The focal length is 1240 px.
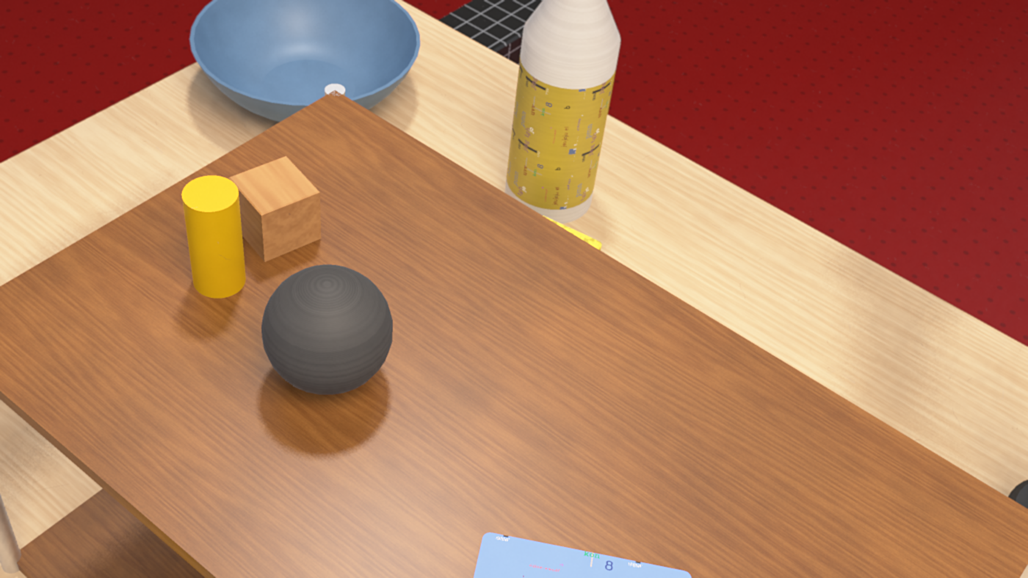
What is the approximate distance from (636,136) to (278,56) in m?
0.309

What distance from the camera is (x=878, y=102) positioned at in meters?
2.567

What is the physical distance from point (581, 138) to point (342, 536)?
0.450 metres

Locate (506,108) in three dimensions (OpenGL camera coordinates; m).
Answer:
(-0.006, 0.151, -1.032)

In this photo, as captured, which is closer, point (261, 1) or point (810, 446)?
point (810, 446)

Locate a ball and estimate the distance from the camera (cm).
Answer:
(327, 329), 51.0 cm

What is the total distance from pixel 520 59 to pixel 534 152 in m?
0.069

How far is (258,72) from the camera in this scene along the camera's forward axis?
1026mm

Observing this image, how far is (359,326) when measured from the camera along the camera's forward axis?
0.516 m

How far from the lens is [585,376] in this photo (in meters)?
0.571

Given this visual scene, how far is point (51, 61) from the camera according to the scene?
7.887 feet

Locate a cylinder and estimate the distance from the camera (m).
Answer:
[214,235], 0.556 m

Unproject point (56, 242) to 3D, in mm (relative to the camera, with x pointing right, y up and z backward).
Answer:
(-323, 33, -874)

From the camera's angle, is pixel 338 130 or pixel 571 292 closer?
pixel 571 292

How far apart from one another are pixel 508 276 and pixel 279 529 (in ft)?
0.587

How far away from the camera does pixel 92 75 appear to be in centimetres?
238.7

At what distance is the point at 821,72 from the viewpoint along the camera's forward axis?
8.612 ft

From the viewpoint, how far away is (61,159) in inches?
36.83

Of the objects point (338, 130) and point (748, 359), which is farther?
point (338, 130)
